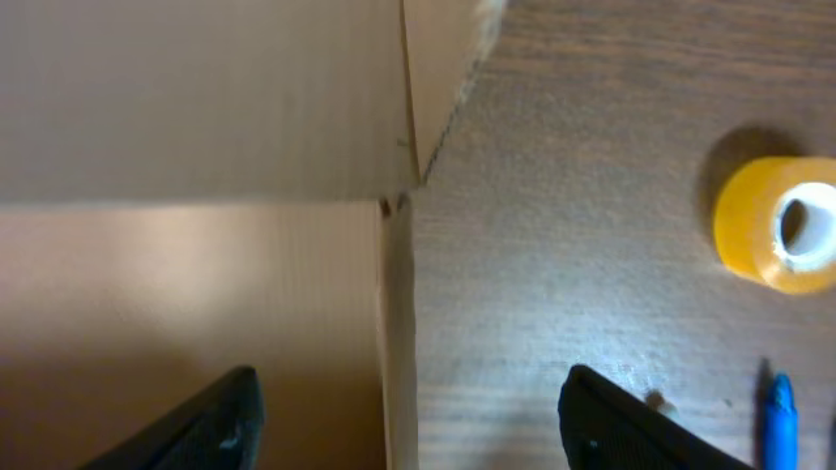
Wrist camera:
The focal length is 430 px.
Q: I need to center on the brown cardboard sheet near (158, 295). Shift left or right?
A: Left, no doubt.
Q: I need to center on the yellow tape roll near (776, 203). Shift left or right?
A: Right, no doubt.
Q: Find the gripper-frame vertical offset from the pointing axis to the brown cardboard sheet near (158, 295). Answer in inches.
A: It's 0.9 in down in the gripper's frame.
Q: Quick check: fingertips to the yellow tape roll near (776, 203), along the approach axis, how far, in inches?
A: That'd be 3.4 in.
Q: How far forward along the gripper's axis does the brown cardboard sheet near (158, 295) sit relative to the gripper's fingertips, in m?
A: 0.068 m along the approach axis.
